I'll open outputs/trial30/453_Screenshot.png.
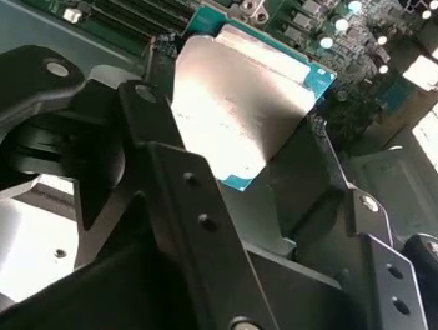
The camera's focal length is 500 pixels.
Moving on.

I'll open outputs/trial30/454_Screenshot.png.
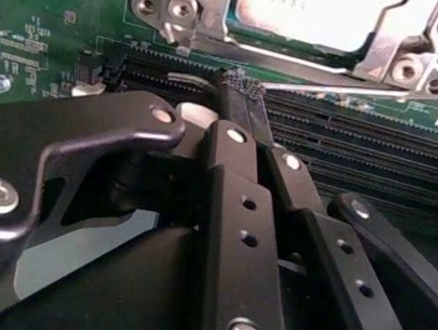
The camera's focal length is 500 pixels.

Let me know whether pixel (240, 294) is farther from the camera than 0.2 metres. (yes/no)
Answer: No
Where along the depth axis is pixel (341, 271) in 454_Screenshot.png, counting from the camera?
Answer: Looks like 0.088 metres.
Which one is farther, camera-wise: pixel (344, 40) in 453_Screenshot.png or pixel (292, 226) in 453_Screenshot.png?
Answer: It would be pixel (344, 40) in 453_Screenshot.png.
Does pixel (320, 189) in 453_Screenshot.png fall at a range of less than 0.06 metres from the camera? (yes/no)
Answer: No
